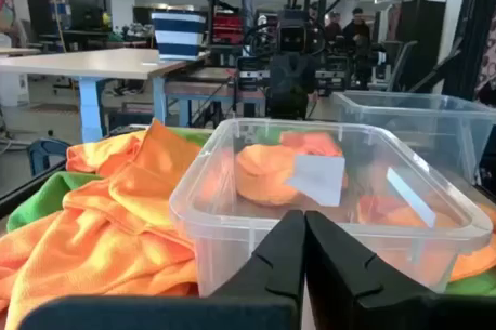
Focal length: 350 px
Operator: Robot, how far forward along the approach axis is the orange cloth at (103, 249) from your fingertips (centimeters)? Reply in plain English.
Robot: To be level with the orange cloth at (103, 249), the gripper must still advance 20.4 cm.
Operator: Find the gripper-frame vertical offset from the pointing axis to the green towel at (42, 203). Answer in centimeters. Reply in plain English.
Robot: The TCP, moving up or down in gripper coordinates to center on the green towel at (42, 203), needs to go 12.7 cm down.
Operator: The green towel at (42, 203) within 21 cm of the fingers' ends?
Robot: no
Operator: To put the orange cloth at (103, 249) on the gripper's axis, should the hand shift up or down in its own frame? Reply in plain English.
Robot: In the gripper frame, the vertical direction toward the orange cloth at (103, 249) is down.
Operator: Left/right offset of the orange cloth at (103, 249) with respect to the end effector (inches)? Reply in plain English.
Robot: Compared with the fingertips, the orange cloth at (103, 249) sits off to the side by 7.2 in left.
